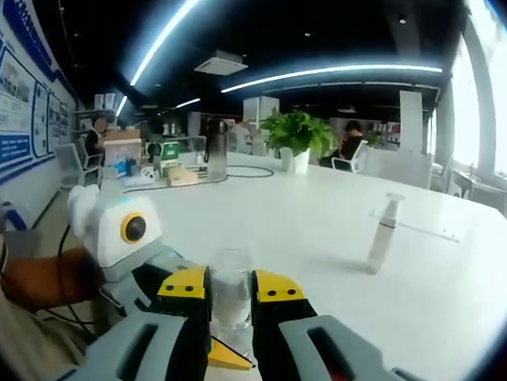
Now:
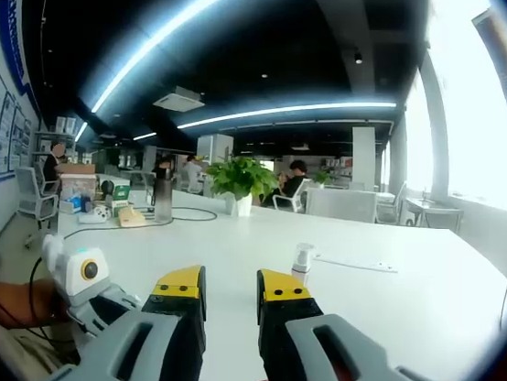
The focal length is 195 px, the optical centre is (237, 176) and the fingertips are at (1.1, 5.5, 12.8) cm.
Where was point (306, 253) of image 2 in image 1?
[396, 204]
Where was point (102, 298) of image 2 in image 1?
[149, 267]
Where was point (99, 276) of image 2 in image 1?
[147, 236]
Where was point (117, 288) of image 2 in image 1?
[172, 252]
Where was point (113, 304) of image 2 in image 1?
[165, 274]
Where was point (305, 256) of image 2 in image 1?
[395, 208]
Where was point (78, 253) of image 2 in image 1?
[116, 204]
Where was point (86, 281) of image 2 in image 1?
[128, 245]
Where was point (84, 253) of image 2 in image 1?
[126, 204]
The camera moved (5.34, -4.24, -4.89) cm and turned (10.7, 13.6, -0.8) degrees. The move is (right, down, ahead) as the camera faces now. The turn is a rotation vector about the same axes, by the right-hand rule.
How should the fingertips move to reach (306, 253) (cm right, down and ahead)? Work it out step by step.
Match in image 1: (396, 204)
Lens distortion: too large to triangulate
Depth by eye ≈ 27.9 cm
Right of the camera ≈ 10.8 cm
Down from the camera ≈ 12.1 cm
From the fingertips = (right, down, depth) - fingertips = (10.8, 12.1, 27.9) - (1.1, 5.5, 12.8) = (9.7, 6.6, 15.1) cm
Between the fingers? no
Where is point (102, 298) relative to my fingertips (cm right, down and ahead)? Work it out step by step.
Match in image 1: (149, 267)
Lens distortion: too large to triangulate
Depth by eye ≈ 16.2 cm
Right of the camera ≈ -16.9 cm
Down from the camera ≈ 15.1 cm
From the fingertips = (right, down, depth) - fingertips = (-16.9, 15.1, 16.2) - (1.1, 5.5, 12.8) = (-18.0, 9.6, 3.4) cm
Between the fingers? no
